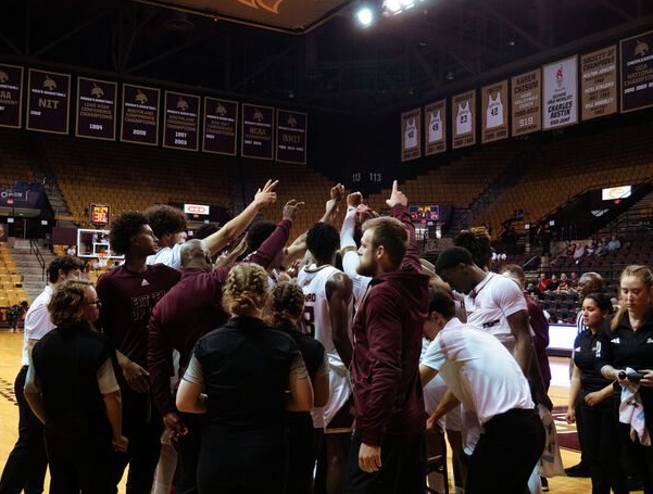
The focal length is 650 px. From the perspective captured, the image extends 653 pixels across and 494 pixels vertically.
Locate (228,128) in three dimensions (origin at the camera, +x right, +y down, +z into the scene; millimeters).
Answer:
(-2851, -3452, 18919)

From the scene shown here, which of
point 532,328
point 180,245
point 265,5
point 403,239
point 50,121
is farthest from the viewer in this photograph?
point 50,121

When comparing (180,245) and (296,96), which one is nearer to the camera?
(180,245)

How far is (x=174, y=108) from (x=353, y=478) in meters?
17.0

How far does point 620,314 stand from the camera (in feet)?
12.4

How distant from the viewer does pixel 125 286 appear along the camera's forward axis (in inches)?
129

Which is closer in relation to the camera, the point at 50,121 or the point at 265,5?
the point at 265,5

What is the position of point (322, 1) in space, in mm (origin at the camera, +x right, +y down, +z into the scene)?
(-37, -2058, 5444)

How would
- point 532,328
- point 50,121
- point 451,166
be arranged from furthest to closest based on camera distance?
point 451,166, point 50,121, point 532,328

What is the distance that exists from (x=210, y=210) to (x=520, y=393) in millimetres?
20476

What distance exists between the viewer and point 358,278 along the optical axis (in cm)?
415

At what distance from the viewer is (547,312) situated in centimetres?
1453

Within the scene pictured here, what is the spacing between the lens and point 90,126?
17.3m

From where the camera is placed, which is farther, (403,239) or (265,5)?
(265,5)

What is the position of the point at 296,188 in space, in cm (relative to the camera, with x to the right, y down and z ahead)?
(-113, -219, 2420)

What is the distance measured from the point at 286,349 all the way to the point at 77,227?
1935cm

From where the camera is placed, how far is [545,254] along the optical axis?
1923 cm

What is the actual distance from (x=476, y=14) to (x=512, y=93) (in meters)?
2.58

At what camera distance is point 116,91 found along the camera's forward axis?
57.8 ft

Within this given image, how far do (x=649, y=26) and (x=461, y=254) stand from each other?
14.6 meters

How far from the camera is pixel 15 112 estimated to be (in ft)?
54.2

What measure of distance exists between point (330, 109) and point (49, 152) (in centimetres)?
980

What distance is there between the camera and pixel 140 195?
2200 cm
